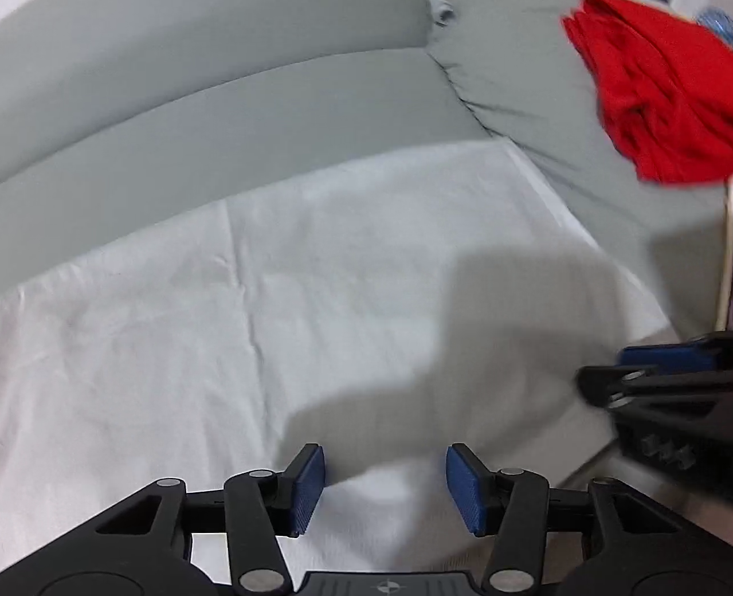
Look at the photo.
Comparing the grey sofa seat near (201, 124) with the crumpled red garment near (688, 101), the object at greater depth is the grey sofa seat.
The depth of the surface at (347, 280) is 23.2 cm.
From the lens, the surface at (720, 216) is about 23.7 cm away.
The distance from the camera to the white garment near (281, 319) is 21.7 cm.
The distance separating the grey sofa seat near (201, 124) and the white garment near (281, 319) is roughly 32.4 cm.
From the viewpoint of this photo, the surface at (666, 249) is 24.6 cm away.
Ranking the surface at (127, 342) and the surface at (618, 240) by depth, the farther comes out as the surface at (618, 240).
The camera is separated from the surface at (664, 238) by 25.0 cm.
